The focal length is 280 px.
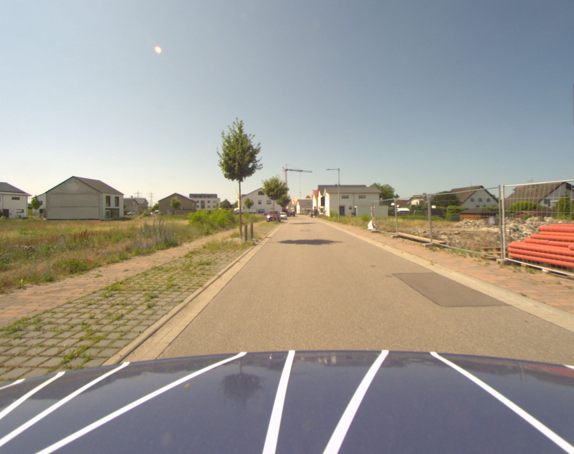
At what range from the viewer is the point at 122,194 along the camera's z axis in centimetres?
6750

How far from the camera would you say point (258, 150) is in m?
13.7

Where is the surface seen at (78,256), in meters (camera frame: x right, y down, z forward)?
(-6.25, 0.86, 8.44)

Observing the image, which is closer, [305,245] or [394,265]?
[394,265]

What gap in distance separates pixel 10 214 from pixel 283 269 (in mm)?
83943

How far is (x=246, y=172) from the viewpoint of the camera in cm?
1382

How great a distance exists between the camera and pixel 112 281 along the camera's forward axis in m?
6.61

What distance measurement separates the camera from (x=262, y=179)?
111ft

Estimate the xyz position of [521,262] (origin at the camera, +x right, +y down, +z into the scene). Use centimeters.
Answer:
(537, 80, 626)

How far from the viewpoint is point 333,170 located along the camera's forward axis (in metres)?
33.1

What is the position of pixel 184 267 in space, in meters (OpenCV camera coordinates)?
(-2.97, 1.16, 8.11)

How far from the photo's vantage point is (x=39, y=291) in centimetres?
570

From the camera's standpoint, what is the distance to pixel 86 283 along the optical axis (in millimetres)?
6427

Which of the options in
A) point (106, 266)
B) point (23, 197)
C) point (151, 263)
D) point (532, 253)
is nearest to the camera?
point (532, 253)

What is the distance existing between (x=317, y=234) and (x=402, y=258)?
10.1 metres

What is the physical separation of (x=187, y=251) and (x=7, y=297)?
5966mm

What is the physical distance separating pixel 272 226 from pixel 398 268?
839 inches

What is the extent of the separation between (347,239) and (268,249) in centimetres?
502

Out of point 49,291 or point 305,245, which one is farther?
point 305,245

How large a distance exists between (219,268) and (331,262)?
3408 millimetres

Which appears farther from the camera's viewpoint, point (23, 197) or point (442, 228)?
point (23, 197)

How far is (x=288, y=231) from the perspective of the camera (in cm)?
2211

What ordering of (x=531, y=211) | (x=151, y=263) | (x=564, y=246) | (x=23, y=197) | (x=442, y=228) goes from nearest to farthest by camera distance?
(x=564, y=246) → (x=151, y=263) → (x=442, y=228) → (x=531, y=211) → (x=23, y=197)
